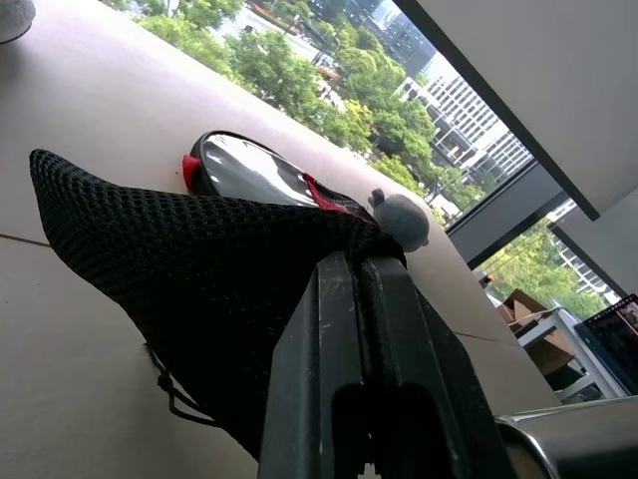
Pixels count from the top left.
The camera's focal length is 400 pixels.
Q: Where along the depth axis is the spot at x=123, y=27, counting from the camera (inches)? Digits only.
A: 17.2
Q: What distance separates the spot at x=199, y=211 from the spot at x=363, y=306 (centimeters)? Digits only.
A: 5.9
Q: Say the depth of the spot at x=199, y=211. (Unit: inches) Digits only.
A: 4.4
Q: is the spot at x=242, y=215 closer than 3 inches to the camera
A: No
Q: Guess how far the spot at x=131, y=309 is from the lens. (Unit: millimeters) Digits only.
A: 116
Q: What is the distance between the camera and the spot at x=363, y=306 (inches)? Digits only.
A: 3.0
